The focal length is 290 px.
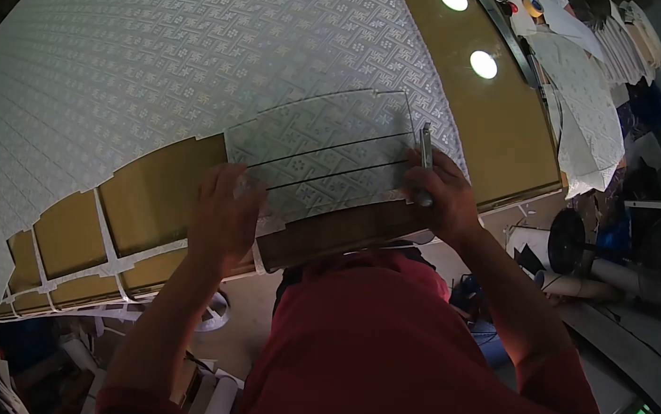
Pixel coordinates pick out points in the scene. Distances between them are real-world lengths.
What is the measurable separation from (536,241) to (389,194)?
143.0cm

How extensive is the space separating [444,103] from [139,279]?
0.589 meters

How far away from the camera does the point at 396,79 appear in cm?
41.0

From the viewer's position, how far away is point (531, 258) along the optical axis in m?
1.343

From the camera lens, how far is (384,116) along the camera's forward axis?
41.1cm

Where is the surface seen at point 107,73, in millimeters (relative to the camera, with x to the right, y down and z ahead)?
(-419, -273, 395)

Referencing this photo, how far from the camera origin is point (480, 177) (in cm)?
44.5

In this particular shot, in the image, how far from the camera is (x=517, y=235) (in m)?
1.330

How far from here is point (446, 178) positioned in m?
0.355

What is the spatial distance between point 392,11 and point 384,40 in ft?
0.217

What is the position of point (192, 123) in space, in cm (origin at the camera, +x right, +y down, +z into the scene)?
(-21.4, -13.5, 40.6)

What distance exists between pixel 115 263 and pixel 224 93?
14.04 inches

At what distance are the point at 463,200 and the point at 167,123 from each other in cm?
45.4

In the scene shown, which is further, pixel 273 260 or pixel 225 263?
pixel 273 260

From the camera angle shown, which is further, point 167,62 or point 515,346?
point 167,62

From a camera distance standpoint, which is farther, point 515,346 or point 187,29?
point 187,29

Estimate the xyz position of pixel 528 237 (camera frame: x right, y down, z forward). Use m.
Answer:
(1.114, 0.145, 1.334)

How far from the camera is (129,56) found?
1.299ft

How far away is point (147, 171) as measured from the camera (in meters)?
0.410

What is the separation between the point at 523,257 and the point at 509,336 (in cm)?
131.2

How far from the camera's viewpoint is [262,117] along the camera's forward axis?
1.324 feet
